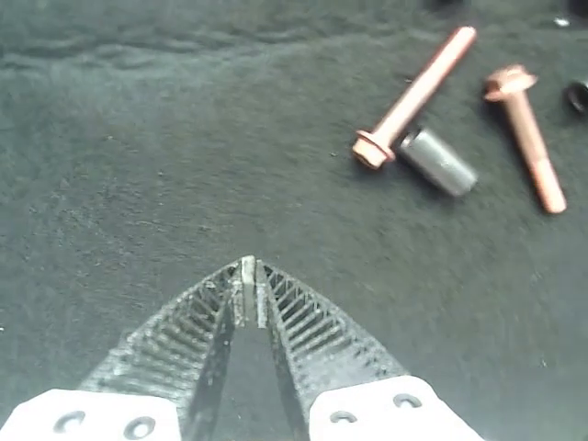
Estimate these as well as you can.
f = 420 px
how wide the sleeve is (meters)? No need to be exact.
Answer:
0.02 m
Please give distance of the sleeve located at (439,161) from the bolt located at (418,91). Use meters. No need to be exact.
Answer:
0.03 m
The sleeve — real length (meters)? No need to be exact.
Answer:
0.04 m
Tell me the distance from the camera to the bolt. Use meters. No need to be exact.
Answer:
0.18 m
